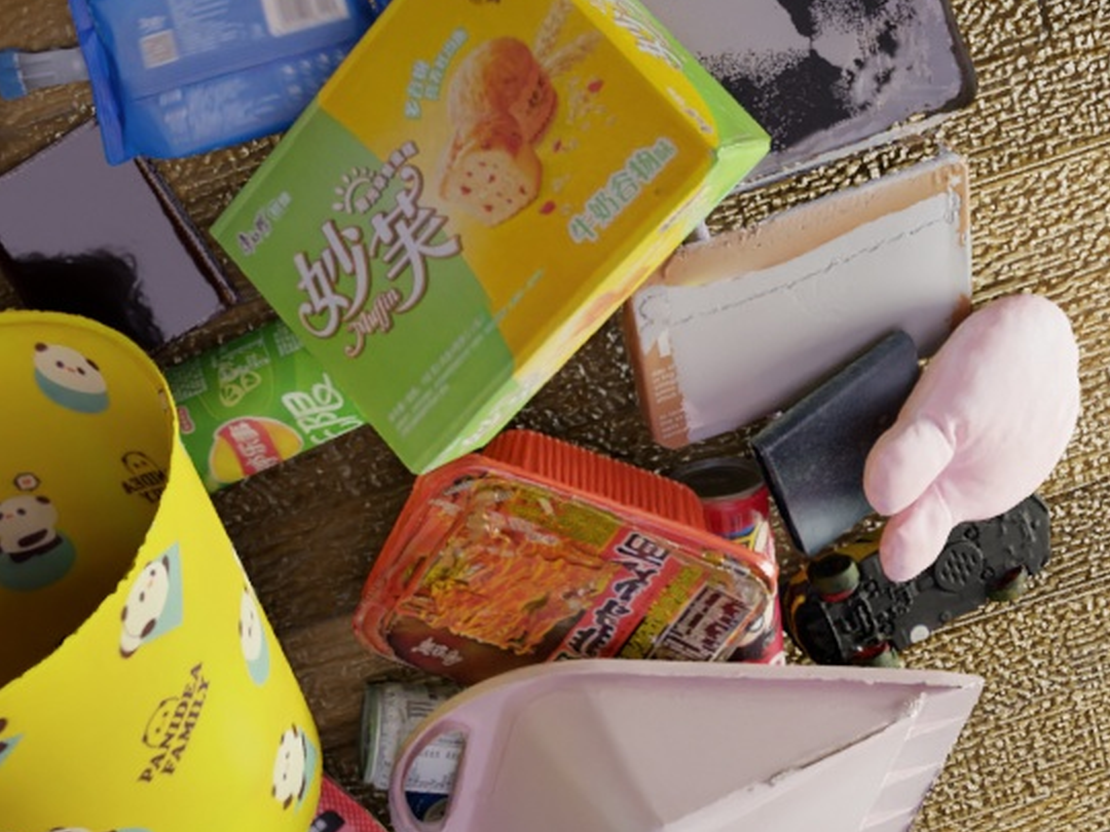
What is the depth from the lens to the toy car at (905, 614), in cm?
103.0
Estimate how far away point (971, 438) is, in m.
0.932
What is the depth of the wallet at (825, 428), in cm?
98.4
